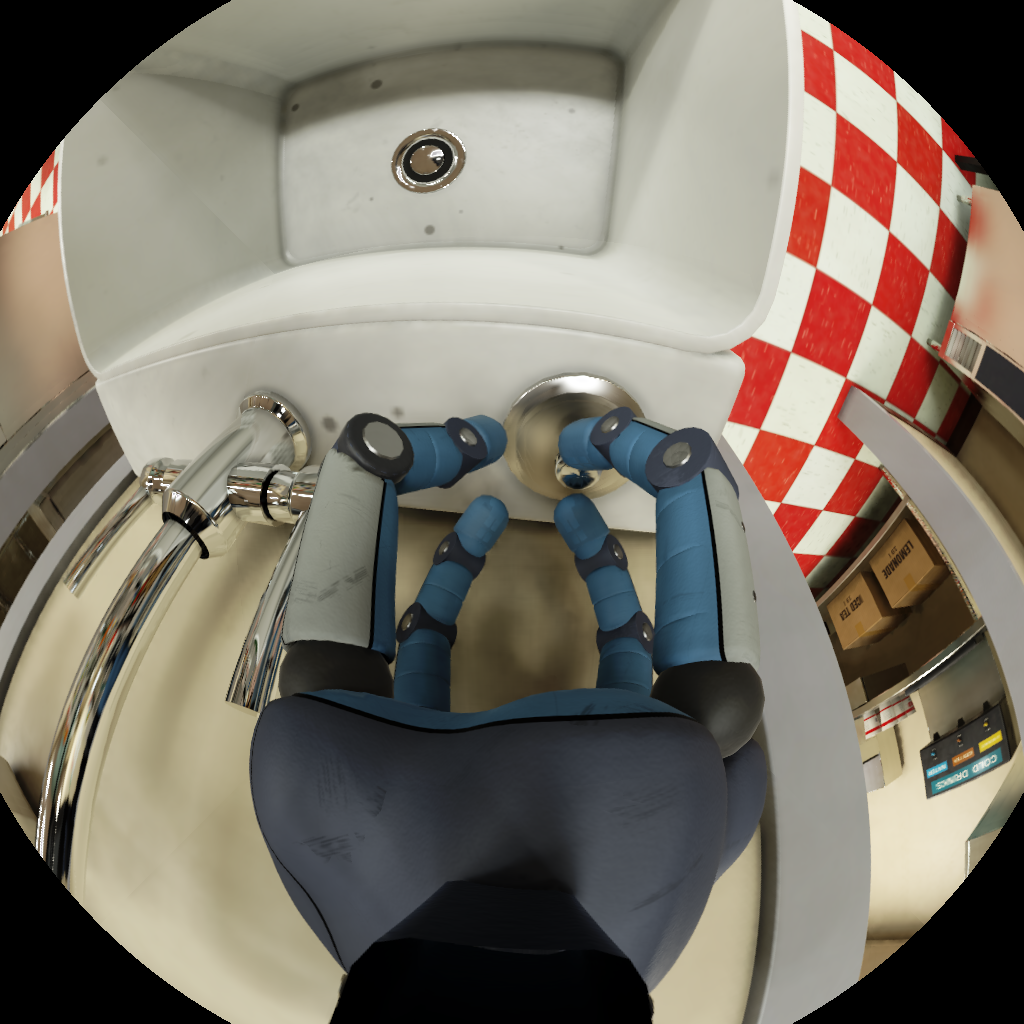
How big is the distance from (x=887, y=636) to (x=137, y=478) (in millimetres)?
2842

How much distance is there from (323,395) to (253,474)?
0.179 feet

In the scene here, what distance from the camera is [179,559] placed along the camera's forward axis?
0.311 ft

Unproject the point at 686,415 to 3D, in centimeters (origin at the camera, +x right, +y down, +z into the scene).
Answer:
(7.9, -4.4, 14.2)

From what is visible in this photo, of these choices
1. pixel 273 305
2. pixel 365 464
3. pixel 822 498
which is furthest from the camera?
pixel 822 498

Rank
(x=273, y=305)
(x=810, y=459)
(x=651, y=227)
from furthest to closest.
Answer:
(x=810, y=459) > (x=651, y=227) > (x=273, y=305)

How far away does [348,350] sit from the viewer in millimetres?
134

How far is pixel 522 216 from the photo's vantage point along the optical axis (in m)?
0.302

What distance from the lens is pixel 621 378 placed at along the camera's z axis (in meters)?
0.135

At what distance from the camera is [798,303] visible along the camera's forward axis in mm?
680

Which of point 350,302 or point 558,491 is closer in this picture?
point 350,302

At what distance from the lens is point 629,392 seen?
0.139 meters

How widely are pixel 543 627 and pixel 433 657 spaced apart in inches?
2.64

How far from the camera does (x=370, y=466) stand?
0.067 metres

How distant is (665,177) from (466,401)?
0.228 meters

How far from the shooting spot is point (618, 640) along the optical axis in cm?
11.4

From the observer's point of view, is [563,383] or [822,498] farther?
[822,498]

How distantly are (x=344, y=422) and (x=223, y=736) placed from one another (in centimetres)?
16.7

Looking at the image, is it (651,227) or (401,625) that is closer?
(401,625)

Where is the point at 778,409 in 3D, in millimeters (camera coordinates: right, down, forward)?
(922, -355, 938)

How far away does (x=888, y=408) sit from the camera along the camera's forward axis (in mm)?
774

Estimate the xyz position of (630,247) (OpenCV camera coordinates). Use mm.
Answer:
(106, -237, 241)

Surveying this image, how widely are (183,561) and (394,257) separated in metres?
0.314
